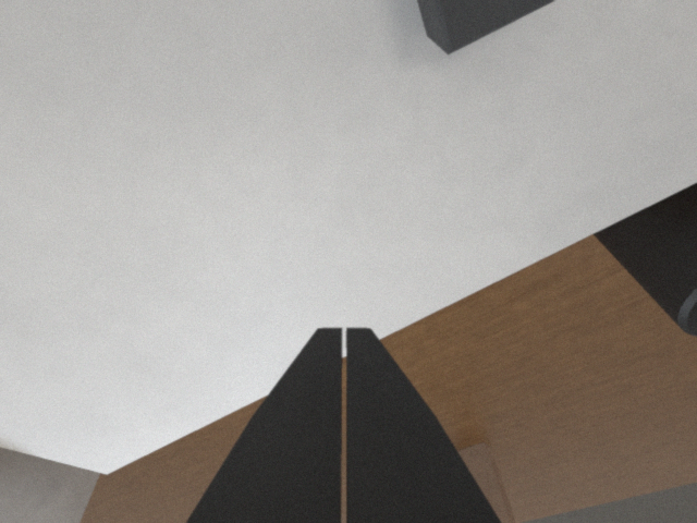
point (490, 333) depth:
56.6 in
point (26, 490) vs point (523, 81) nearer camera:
point (523, 81)
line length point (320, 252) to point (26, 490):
16.3 in
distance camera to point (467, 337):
56.8 in
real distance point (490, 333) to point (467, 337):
3.5 in
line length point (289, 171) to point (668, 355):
83.1 in
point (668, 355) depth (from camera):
63.8 in
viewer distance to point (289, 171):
6.4 in
